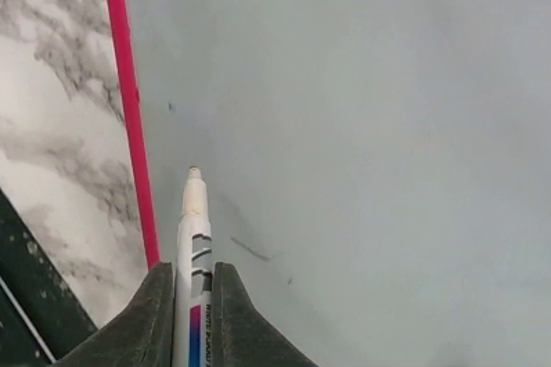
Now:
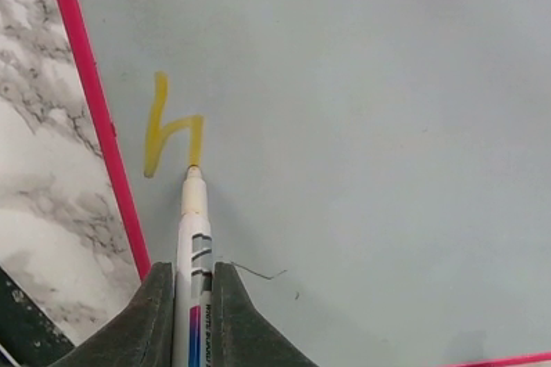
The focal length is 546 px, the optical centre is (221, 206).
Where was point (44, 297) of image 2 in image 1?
[57, 250]
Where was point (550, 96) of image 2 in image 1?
[550, 115]
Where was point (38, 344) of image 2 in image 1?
[44, 295]
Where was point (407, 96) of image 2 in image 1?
[414, 96]
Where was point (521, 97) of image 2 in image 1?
[522, 113]
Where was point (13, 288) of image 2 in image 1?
[28, 240]
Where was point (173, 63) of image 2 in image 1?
[203, 35]
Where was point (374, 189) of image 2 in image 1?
[374, 181]
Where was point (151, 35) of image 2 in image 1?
[186, 7]
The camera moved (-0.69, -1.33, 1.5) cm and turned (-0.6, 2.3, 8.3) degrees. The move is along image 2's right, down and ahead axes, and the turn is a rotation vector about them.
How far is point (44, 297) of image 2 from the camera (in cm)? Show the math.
In image 1: (57, 250)
Lens distortion: small
Without the rotation = (57, 250) rotated by (0.6, -2.3, -8.3) degrees = (41, 270)
Shift in y = 270 - 297 = -27 px
Pixels from centre = 270 - 206 = 64 px
Depth = (focal length × move down - pixels from centre × move ahead) / shift = (546 × (-1.33) - 64 × 1.5) / (-27) = (-726.18 - 96) / (-27) = -822.18 / (-27) = 30.5 cm
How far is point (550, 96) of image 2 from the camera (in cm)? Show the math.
In image 1: (550, 115)
Lens distortion: small
Without the rotation = (550, 115) rotated by (0.6, -2.3, -8.3) degrees = (505, 67)
Shift in x = 505 - 550 = -45 px
Pixels from centre = 505 - 221 = 284 px
Depth = (focal length × move right - pixels from centre × move ahead) / shift = (546 × (-0.69) - 284 × 1.5) / (-45) = (-376.74 - 426) / (-45) = -802.74 / (-45) = 17.8 cm
